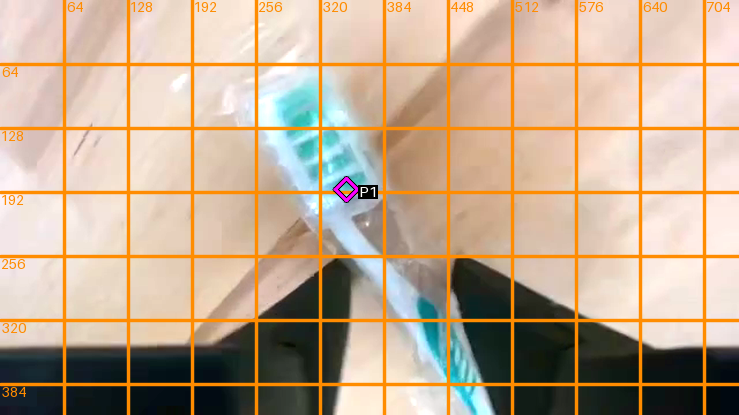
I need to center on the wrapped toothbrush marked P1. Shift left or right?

left

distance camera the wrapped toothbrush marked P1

9 cm

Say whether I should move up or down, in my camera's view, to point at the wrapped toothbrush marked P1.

up

